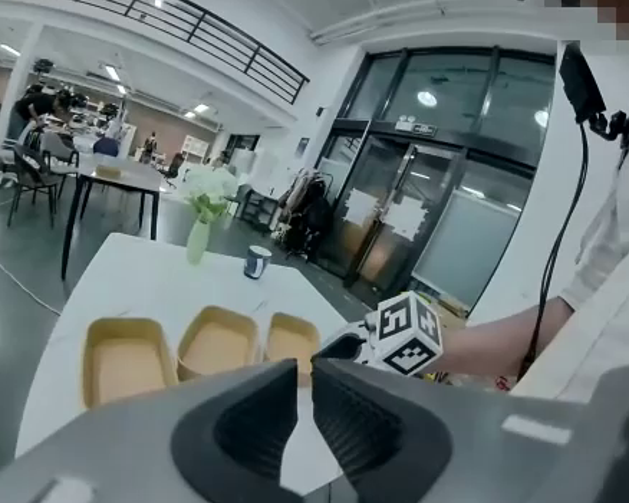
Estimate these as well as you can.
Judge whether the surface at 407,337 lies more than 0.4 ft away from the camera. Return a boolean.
true
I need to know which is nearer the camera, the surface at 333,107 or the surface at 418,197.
surface at 418,197
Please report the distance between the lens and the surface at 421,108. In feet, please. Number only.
8.2
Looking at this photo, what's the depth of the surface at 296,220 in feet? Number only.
11.6
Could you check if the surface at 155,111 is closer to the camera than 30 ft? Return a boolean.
true
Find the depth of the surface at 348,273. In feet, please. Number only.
9.9
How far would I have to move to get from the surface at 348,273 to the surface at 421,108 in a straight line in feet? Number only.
8.4
